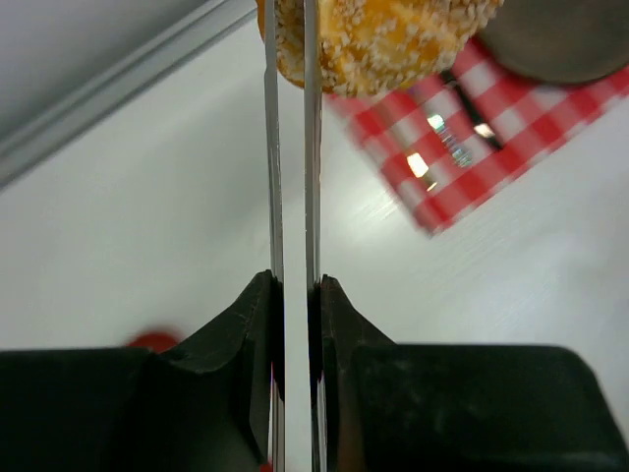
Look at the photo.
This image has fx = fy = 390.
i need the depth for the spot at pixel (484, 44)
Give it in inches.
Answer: 17.9 in.
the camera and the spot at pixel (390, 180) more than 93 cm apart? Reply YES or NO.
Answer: NO.
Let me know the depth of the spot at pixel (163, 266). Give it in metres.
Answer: 0.444 m.
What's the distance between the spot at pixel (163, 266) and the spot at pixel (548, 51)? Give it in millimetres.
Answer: 521 mm.
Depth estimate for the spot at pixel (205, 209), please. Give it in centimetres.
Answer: 44.7 cm.
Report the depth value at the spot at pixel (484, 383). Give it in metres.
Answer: 0.032 m.
